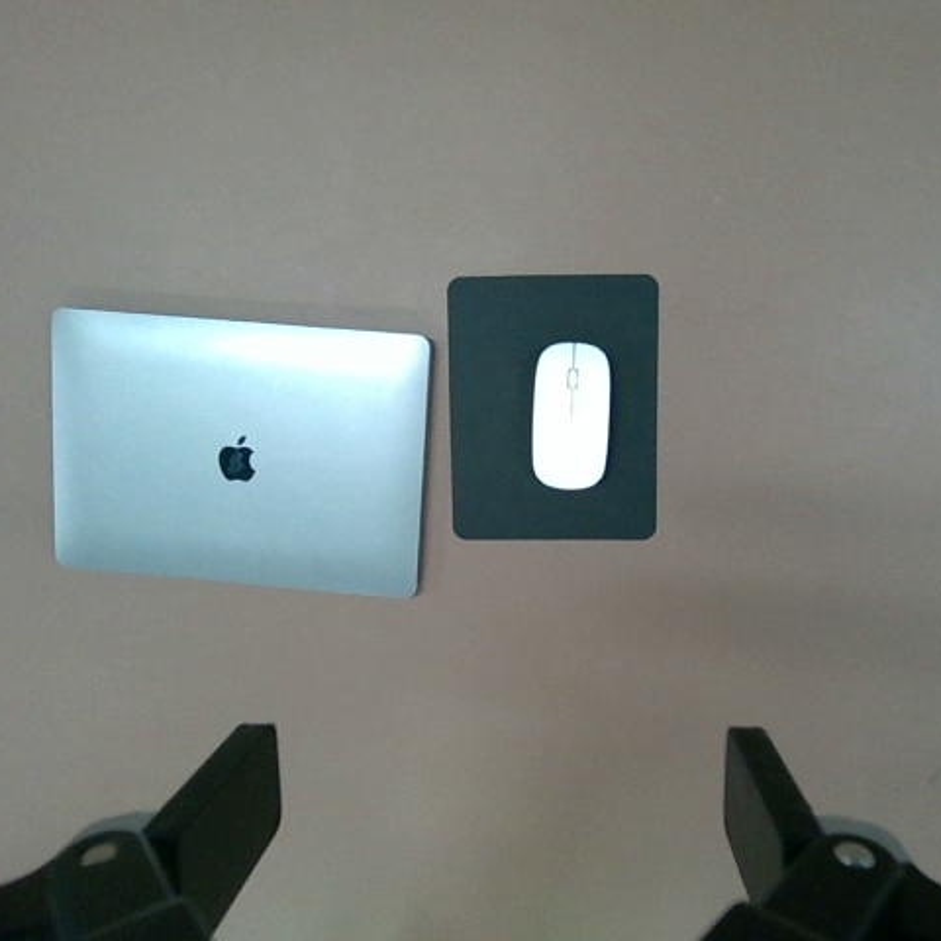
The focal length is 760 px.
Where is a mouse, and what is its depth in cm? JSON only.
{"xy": [573, 416], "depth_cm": 58.8}
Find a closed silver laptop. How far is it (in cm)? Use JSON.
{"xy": [240, 477], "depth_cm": 61.1}
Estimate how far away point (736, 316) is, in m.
0.59
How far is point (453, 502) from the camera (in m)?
0.61
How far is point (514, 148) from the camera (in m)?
0.57
